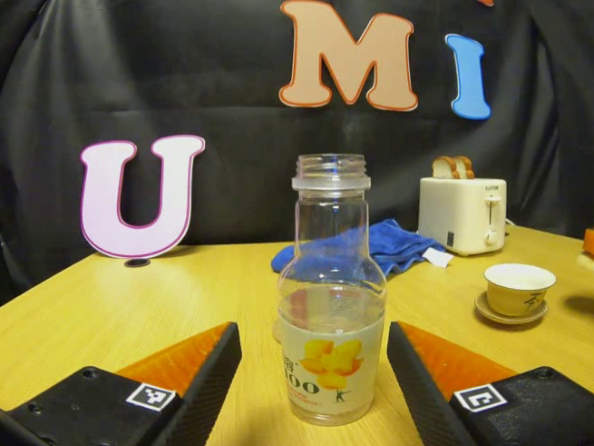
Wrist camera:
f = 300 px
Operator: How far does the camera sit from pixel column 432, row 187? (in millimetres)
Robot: 728 mm.
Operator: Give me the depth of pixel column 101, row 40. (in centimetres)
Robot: 55.3 cm.
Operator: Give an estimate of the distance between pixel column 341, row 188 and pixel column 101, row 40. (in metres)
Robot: 0.949 m.
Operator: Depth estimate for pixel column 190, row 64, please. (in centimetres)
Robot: 63.2 cm.
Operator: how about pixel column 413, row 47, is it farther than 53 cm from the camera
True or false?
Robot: True.
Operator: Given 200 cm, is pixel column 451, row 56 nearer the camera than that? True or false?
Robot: True.
